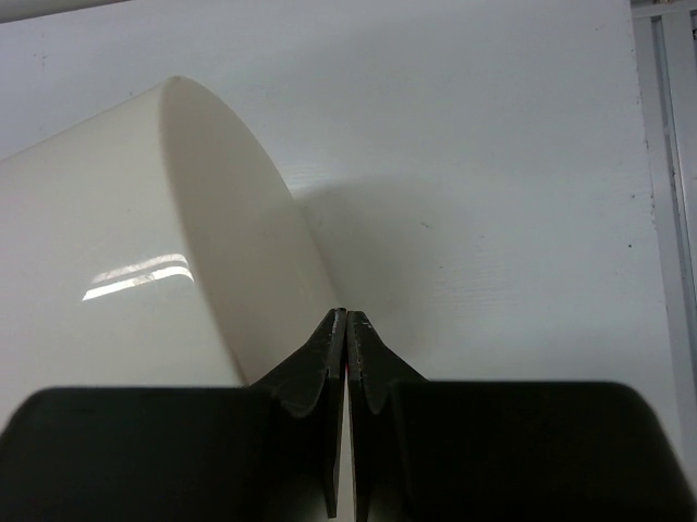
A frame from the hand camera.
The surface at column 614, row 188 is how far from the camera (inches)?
Around 13.3 in.

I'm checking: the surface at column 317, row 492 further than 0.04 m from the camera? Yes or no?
Yes.

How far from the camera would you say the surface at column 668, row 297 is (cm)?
It's roughly 33.8 cm from the lens.

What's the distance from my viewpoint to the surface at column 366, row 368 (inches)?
3.6 in.

